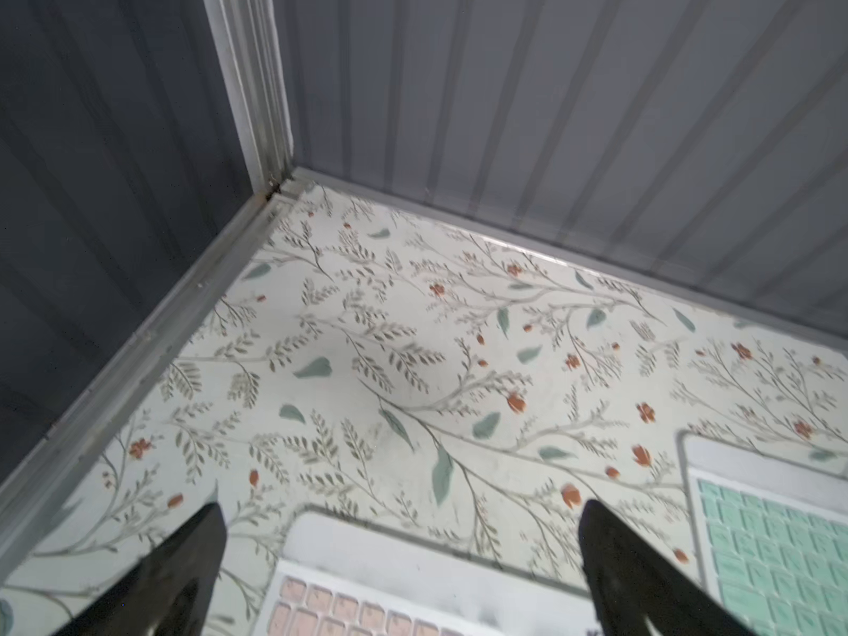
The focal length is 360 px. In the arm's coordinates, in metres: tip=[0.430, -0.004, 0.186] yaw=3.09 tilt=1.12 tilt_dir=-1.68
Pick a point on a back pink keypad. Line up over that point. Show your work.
Back pink keypad: pixel (314, 610)
Where the gripper would land: (371, 571)
Offset right in the picture ≈ -0.034 m
Offset up in the picture ≈ -0.020 m
Picture right, in the arm's axes = (cos(yaw), sin(yaw)) = (cos(3.09), sin(3.09)) = (-0.999, 0.052)
Picture up, in the arm's axes = (-sin(yaw), cos(yaw)) = (-0.052, -0.999)
Move = offset right × picture right + offset up × picture up = -0.034 × (-0.999, 0.052) + (-0.020) × (-0.052, -0.999) = (0.035, 0.018) m
New position = tip + move = (0.430, -0.004) + (0.035, 0.018) = (0.465, 0.014) m
Length of the move = √(0.035² + 0.018²) = 0.039 m
Lined up before the move (within 0.02 m)? 0.039 ≥ 0.02, so no
